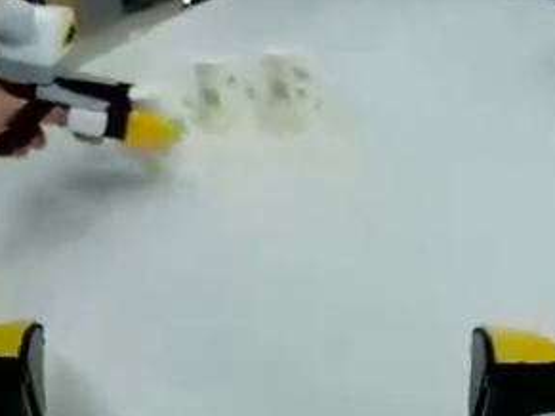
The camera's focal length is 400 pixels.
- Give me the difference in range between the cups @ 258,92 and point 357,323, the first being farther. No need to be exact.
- 16 cm
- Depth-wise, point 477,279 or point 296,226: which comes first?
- point 477,279
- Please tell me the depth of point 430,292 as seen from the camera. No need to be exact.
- 24 cm
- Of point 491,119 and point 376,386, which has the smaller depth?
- point 376,386
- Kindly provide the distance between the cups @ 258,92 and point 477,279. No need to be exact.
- 27 cm
